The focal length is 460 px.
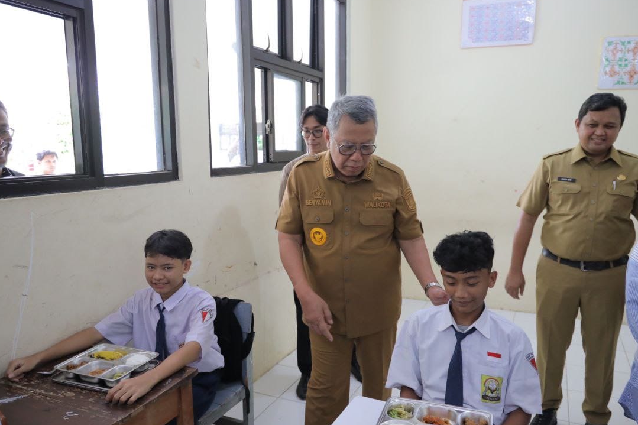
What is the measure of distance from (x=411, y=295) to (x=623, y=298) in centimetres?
259

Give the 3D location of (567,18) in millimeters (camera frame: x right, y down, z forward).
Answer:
(2002, -1559, 3666)

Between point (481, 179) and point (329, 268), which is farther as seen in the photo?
point (481, 179)

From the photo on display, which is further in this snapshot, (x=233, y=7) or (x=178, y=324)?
(x=233, y=7)

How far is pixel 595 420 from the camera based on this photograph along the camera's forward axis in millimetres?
2212

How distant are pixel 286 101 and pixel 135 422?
2.39 metres

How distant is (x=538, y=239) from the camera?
3.97 meters

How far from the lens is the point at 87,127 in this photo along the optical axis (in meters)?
1.80

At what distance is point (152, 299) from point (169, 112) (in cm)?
88

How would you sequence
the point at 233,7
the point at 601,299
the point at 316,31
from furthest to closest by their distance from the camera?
the point at 316,31, the point at 233,7, the point at 601,299

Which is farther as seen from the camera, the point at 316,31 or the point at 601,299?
the point at 316,31

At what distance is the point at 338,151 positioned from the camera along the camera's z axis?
1.69 m

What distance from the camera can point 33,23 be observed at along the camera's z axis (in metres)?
1.70

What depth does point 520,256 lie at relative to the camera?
2434 millimetres

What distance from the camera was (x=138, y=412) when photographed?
1.35 metres

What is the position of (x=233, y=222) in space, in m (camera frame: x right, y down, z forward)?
(-0.48, 0.06, 2.60)

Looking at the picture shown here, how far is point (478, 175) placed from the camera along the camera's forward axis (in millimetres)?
4102

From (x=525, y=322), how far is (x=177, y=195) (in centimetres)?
314

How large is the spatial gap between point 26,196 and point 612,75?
402 centimetres

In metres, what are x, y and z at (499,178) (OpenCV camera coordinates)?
(1.59, -0.30, 4.03)

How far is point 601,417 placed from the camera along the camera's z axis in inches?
86.7

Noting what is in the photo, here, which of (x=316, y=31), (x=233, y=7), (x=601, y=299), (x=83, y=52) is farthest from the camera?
(x=316, y=31)

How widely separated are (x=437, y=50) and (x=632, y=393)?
11.3ft
